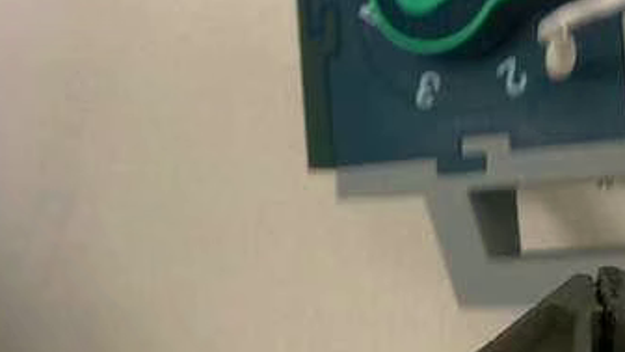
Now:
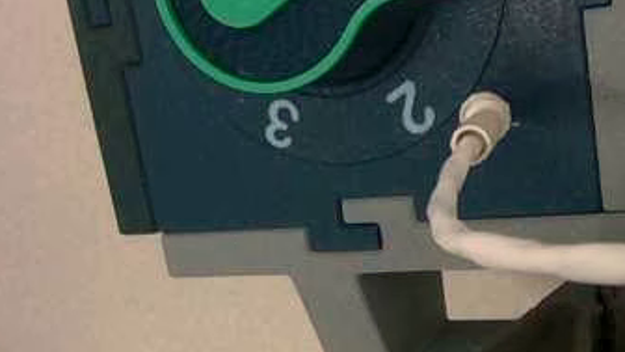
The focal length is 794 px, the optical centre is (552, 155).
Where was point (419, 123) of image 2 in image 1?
[517, 85]
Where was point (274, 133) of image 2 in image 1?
[422, 95]
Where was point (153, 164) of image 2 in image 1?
[339, 120]
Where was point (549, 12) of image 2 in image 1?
[601, 12]
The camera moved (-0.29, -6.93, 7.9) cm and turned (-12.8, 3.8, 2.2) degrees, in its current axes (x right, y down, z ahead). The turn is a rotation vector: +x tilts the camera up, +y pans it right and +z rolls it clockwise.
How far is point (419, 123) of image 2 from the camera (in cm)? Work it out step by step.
In image 1: (517, 85)
Lens distortion: small
With the camera's turn undone = (517, 85) rotated by (12.8, -3.8, -2.2) degrees = (455, -99)
Parallax in y = -99 - 123 = -222 px
Pixels from centre = -99 - 155 = -254 px
Depth = (focal length · move down - pixels from centre · move ahead) / parallax = (794 · (-6.93) - (-254) · 7.9) / (-222) = (-5502.42 - (-2006.6)) / (-222) = -3495.82 / (-222) = 15.7 cm
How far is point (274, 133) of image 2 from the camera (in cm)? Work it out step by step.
In image 1: (422, 95)
Lens distortion: small
With the camera's turn undone = (422, 95) rotated by (12.8, -3.8, -2.2) degrees = (354, -85)
Parallax in y = -85 - 133 = -218 px
Pixels from centre = -85 - 155 = -240 px
Depth = (focal length · move down - pixels from centre · move ahead) / parallax = (794 · (-6.93) - (-240) · 7.9) / (-218) = (-5502.42 - (-1896)) / (-218) = -3606.42 / (-218) = 16.5 cm
